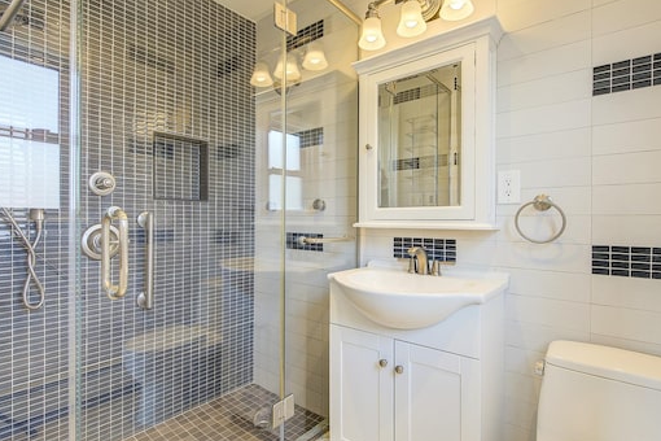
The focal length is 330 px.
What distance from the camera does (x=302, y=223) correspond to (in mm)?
1775

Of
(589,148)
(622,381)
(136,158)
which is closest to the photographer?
(622,381)

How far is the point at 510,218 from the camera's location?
130 centimetres

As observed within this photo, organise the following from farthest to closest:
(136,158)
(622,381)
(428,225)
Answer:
(136,158) → (428,225) → (622,381)

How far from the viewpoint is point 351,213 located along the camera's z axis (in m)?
1.79

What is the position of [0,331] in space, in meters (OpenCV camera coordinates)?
(-1.42, 0.48, 1.44)

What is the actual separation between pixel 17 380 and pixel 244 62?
6.18 ft

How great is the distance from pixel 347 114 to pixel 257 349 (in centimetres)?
141

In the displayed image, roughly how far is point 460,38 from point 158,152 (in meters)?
1.57

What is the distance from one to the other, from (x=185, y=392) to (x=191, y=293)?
543 millimetres

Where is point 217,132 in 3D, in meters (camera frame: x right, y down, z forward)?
(-0.67, -0.52, 1.98)

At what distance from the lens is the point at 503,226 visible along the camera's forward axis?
4.32 ft

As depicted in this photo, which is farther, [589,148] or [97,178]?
[97,178]

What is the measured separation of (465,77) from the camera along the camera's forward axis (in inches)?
52.5

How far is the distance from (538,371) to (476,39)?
1.27 metres

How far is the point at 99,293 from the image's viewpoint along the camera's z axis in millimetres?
1549

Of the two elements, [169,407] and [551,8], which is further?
[169,407]

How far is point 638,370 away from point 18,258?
7.74 ft

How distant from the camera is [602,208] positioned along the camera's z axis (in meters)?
1.12

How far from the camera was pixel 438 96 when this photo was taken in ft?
4.73

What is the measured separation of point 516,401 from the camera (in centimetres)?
127

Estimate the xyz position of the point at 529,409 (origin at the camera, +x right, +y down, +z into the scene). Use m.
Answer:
(0.76, 0.71, 1.24)
